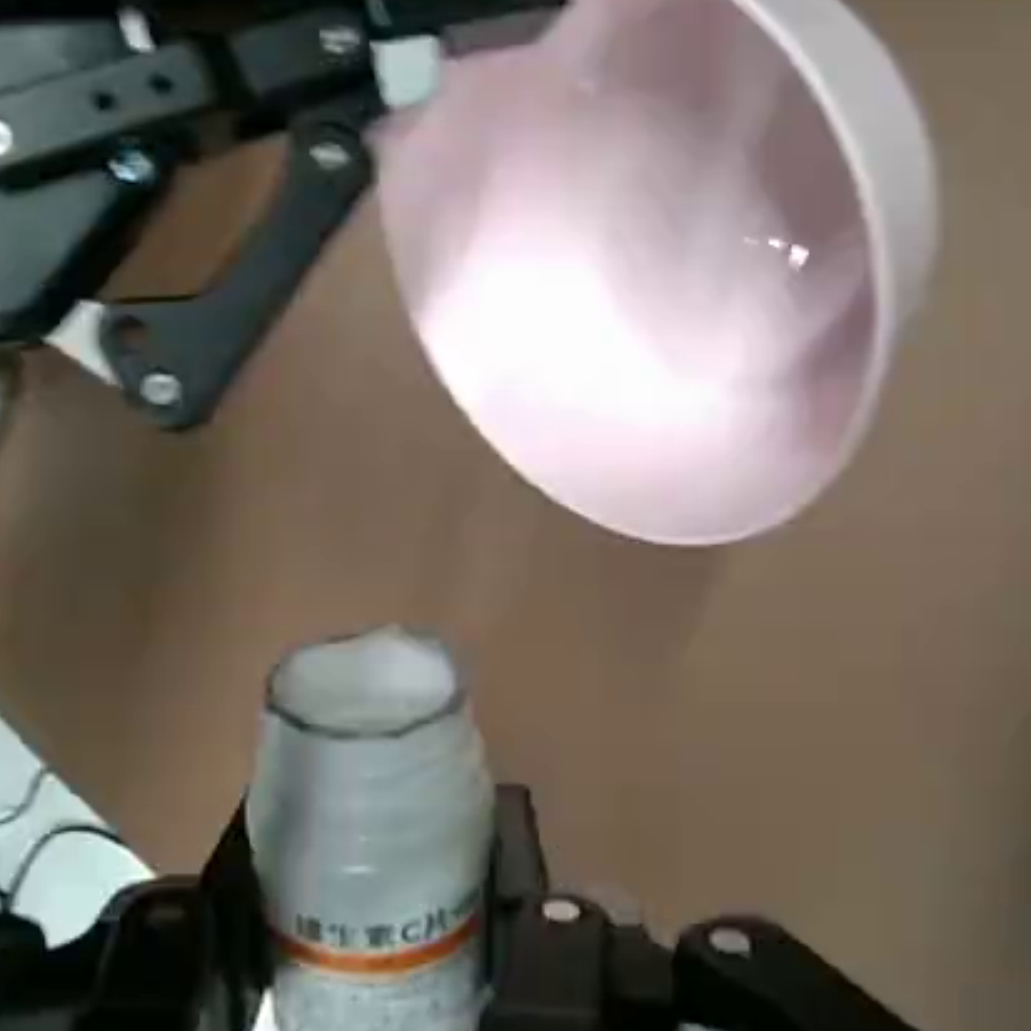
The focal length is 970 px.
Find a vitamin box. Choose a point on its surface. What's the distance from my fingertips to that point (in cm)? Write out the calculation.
Where the fingertips would meet: pixel (392, 832), depth ≈ 15.6 cm
Vitamin box: pixel (368, 867), depth ≈ 11.9 cm
Forward = object depth - fingertip depth = 11.9 - 15.6 = -3.7 cm
Right of the fingertips ≈ -0.1 cm
Down from the fingertips ≈ -0.8 cm
Total distance = sqrt(forward^2 + right^2 + down^2) = sqrt((-3.7)^2 + (-0.1)^2 + (-0.8)^2) = 3.8 cm
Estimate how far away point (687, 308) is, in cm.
21.4
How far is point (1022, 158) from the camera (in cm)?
31.7
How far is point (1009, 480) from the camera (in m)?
0.32
